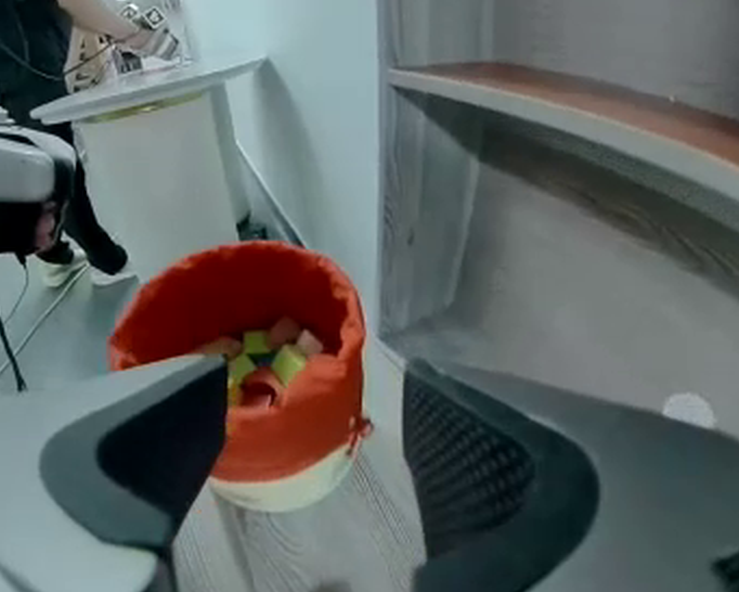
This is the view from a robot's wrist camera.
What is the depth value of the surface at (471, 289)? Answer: It's 0.448 m away.
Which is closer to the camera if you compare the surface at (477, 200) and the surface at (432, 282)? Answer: It looks like the surface at (477, 200) is nearer.
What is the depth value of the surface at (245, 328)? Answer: 0.343 m from the camera.
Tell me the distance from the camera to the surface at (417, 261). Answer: It's roughly 0.389 m from the lens.
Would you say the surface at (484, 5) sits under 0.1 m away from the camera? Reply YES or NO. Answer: NO
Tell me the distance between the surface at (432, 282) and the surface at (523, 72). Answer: Approximately 0.277 m.
